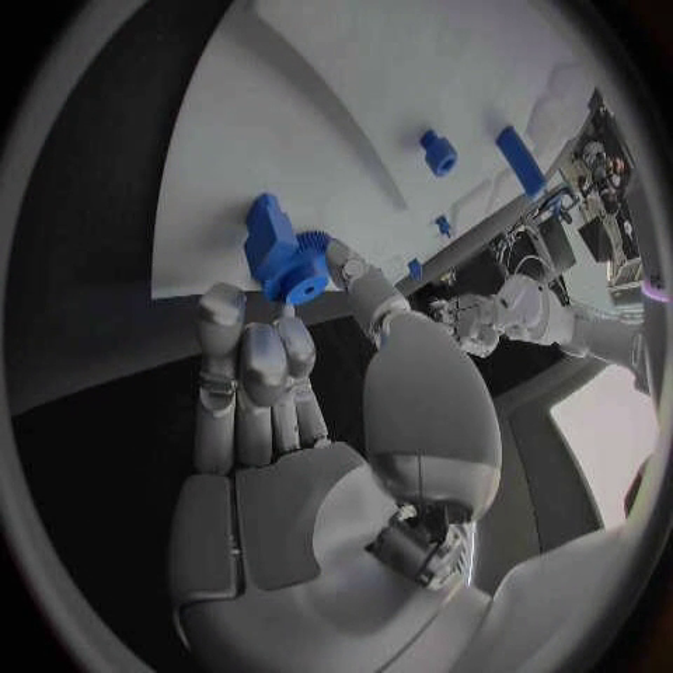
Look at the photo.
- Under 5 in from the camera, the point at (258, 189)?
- Yes
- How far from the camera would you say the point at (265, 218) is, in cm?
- Looks like 7.0 cm.
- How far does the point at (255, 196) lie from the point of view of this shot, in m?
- About 0.073 m from the camera.
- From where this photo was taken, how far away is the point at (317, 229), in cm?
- Close to 11.7 cm.
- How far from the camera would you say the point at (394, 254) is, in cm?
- 22.5 cm or so.
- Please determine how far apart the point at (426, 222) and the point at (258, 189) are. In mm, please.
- ~181 mm
